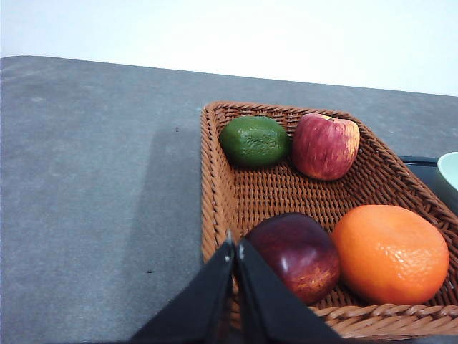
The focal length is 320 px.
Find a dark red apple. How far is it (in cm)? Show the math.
Position in the image: (300, 255)
Endpoints: (272, 218), (331, 289)
Size in the image = √((331 - 272)² + (289 - 218)²) = 92 px
Physical size ≈ 5.7 cm
Depth = focal length × physical size / size in the image = 320 × 5.7 / 92 = 19.8 cm
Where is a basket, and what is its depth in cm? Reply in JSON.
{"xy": [215, 187], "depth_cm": 24.7}
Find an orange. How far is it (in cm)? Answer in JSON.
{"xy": [391, 254], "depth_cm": 21.0}
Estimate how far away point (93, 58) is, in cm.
67.3
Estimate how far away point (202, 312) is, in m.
0.079
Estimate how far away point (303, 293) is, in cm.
19.3
